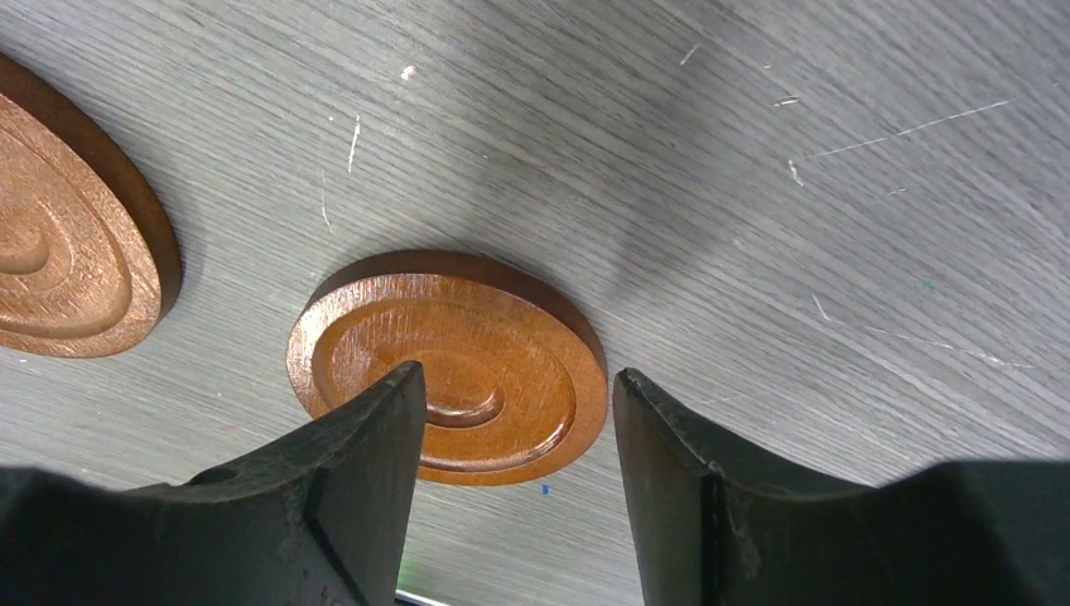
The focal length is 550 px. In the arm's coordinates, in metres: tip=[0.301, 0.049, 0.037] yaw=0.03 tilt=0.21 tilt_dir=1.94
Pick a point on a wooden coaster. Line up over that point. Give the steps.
Wooden coaster: pixel (447, 309)
Spot straight below the gripper: (522, 330)
Error right in the picture: about -0.022 m
Error up in the picture: about 0.006 m
Picture right, in the arm's axes = (cos(yaw), sin(yaw)) = (cos(0.03), sin(0.03)) = (1.000, 0.030)
Picture up, in the arm's axes = (-sin(yaw), cos(yaw)) = (-0.030, 1.000)
Move = error right * picture right + error up * picture up = -0.022 * (1.000, 0.030) + 0.006 * (-0.030, 1.000) = (-0.022, 0.005) m
Goal = tip + move = (0.301, 0.049) + (-0.022, 0.005) = (0.279, 0.054) m
Length of the move = sqrt((-0.022)^2 + 0.005^2) = 0.023 m
Lined up before the move (within 0.02 m)? 0.023 >= 0.02, so no
